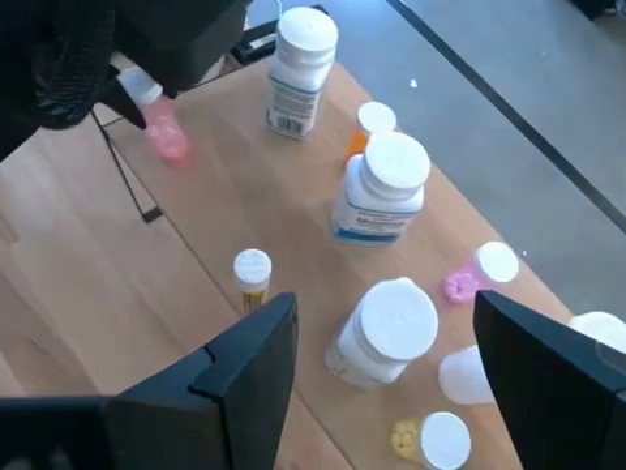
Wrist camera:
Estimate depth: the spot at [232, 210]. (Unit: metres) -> 0.31 m
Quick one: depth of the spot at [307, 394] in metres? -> 0.26 m
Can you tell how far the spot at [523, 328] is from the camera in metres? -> 0.08 m
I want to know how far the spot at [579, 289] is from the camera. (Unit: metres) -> 1.44 m
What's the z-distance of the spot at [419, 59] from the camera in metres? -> 1.84 m
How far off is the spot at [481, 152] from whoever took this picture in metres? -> 1.65 m
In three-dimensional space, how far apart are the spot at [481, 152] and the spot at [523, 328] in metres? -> 1.74 m
